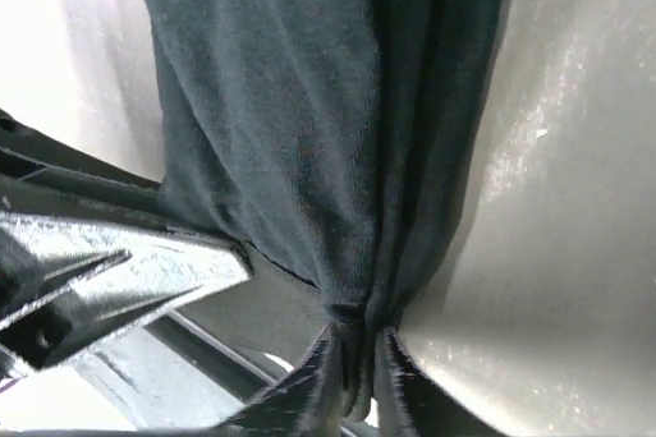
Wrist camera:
Q1. Sideways adjustment for the black cloth seen at (320, 78)?
A1. left: 8 millimetres

